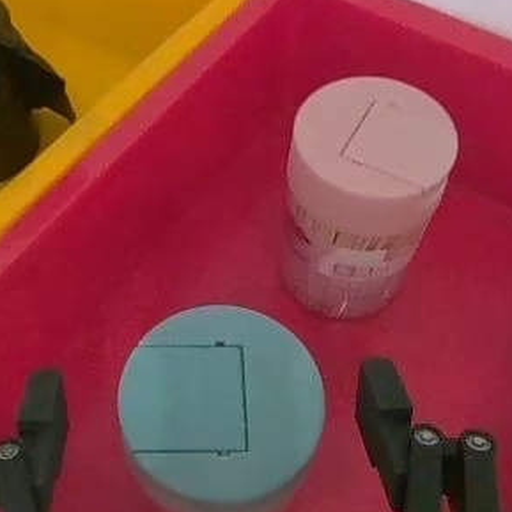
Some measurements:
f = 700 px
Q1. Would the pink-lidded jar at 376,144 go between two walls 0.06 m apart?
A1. yes

